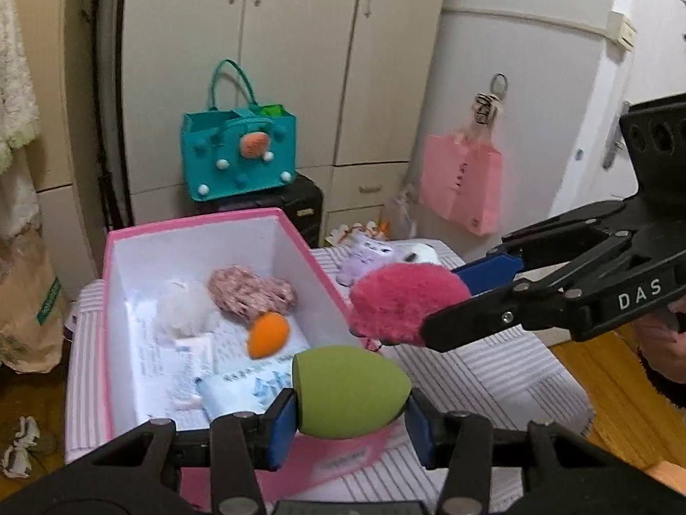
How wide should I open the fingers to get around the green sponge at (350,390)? I'd put it at 4.4 cm.
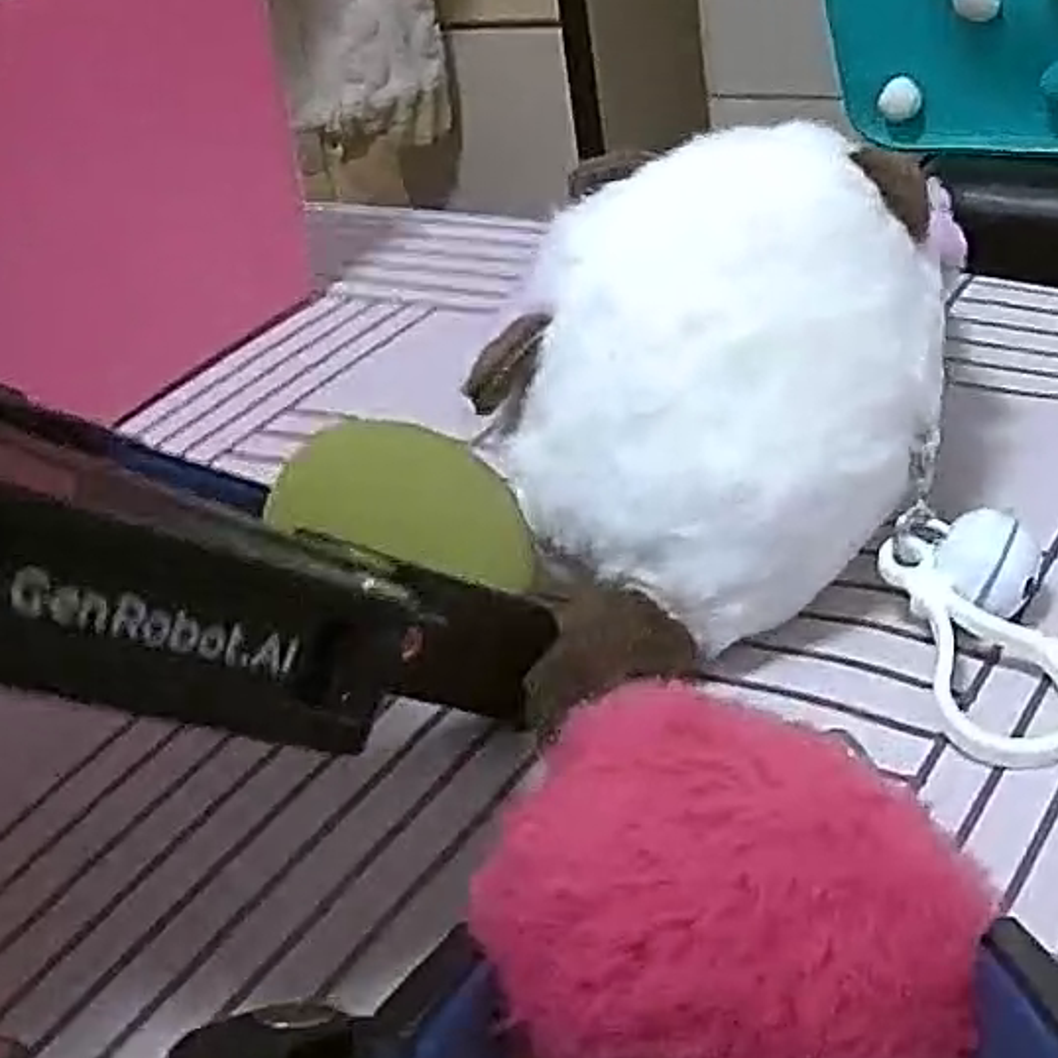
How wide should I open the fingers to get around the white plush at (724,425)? I'd put it at 7.5 cm.
